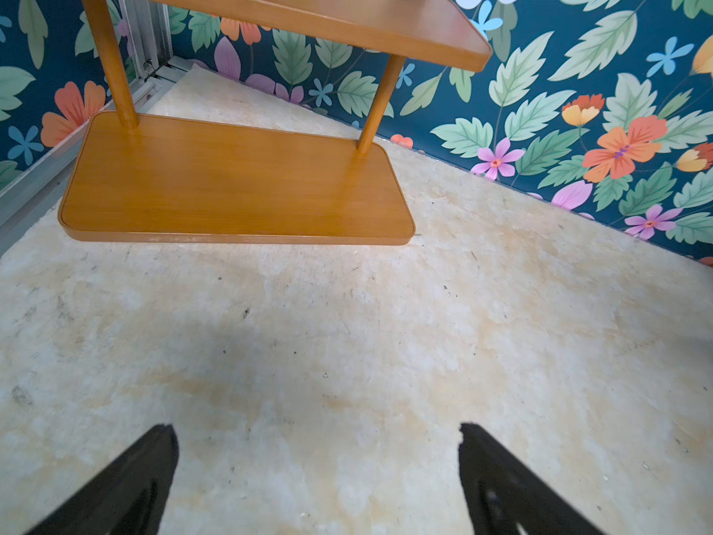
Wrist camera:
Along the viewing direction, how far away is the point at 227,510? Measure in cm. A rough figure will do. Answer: About 15 cm from the camera.
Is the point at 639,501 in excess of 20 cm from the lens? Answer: Yes
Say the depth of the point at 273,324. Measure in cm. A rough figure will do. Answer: About 22 cm.
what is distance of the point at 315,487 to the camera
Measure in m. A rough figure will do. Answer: Looks like 0.17 m.
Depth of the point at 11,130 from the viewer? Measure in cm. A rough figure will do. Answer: The depth is 23 cm.
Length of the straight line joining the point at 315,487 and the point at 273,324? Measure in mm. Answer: I'd say 100 mm.
